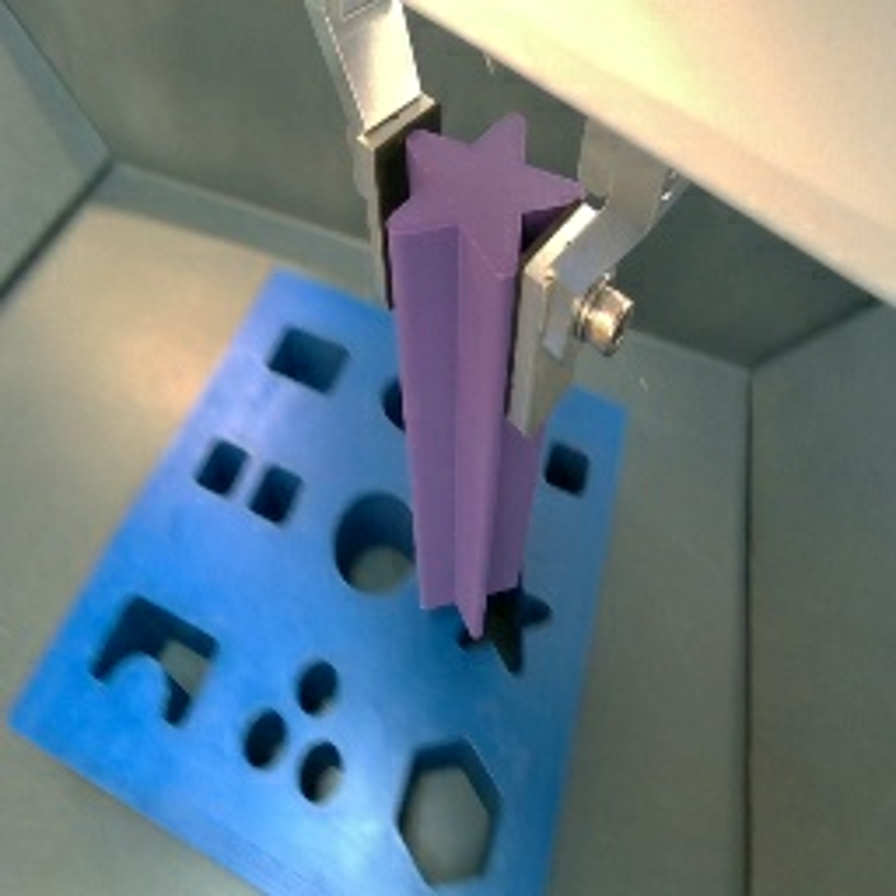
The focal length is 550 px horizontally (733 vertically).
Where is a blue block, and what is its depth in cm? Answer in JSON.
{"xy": [243, 638], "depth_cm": 25.1}
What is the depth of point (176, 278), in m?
0.41
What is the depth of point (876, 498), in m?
0.28
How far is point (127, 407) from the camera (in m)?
0.36
